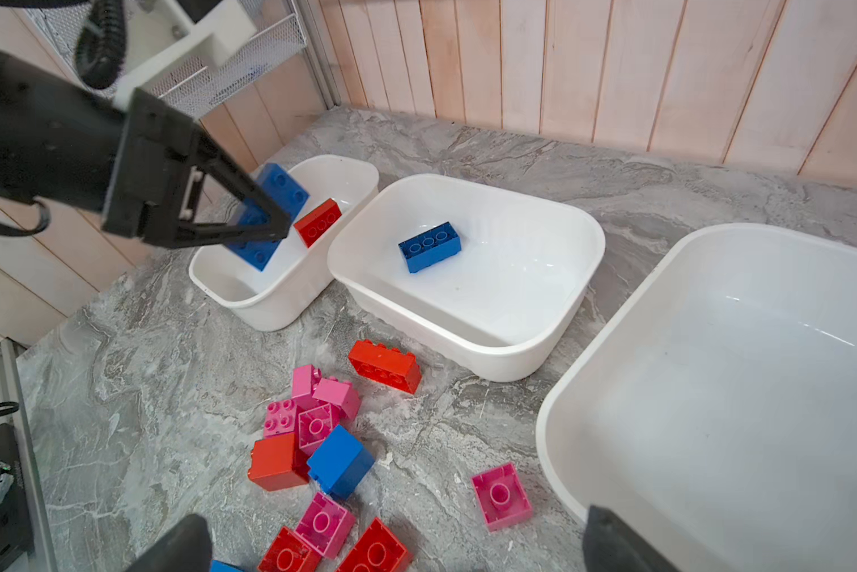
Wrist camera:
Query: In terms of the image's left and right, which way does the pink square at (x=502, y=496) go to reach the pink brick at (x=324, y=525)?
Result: left
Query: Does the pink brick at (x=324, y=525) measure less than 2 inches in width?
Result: Yes.
